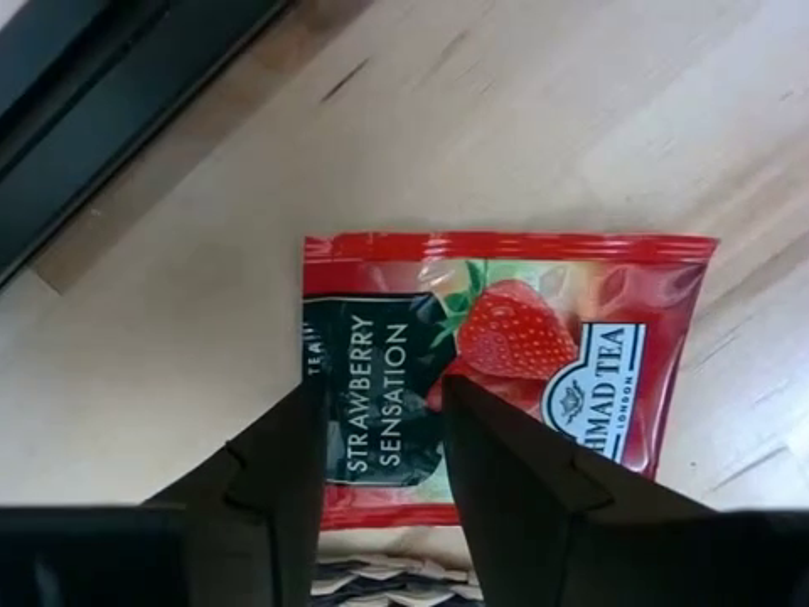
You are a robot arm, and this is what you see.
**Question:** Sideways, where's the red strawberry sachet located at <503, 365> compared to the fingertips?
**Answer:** 2.1 cm to the right.

